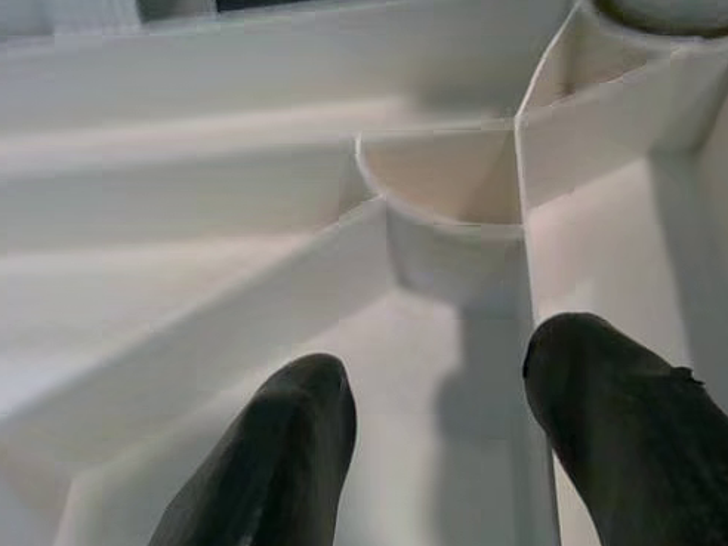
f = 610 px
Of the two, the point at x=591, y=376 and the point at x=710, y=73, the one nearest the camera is the point at x=591, y=376.
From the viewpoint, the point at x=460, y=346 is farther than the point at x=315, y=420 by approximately 6.3 cm.
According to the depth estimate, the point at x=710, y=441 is 6.2 cm from the camera.
